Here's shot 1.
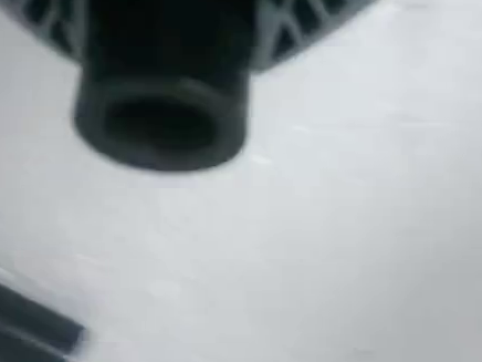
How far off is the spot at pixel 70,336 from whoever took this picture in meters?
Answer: It's roughly 0.254 m from the lens.
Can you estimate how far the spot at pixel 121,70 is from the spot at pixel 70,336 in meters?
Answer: 0.227 m
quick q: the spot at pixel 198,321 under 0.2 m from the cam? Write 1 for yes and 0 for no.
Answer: 0
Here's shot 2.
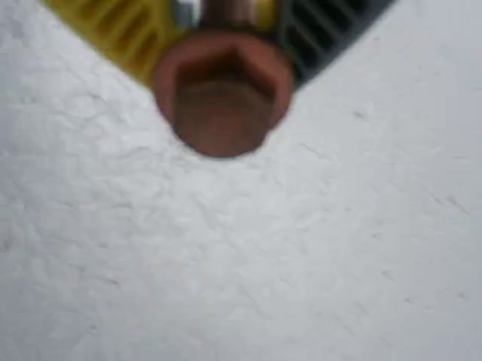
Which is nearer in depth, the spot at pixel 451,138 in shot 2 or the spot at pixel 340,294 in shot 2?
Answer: The spot at pixel 451,138 in shot 2 is nearer the lens.
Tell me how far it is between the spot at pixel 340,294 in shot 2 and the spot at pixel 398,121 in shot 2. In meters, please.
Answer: Close to 0.138 m.
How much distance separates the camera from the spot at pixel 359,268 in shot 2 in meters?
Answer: Roughly 0.264 m from the viewpoint.
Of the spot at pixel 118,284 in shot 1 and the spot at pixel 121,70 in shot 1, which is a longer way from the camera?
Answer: Probably the spot at pixel 118,284 in shot 1.
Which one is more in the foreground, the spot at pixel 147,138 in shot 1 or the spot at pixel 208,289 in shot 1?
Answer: The spot at pixel 147,138 in shot 1 is the nearer one.
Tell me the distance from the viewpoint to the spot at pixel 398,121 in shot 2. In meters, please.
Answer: Looks like 0.238 m.
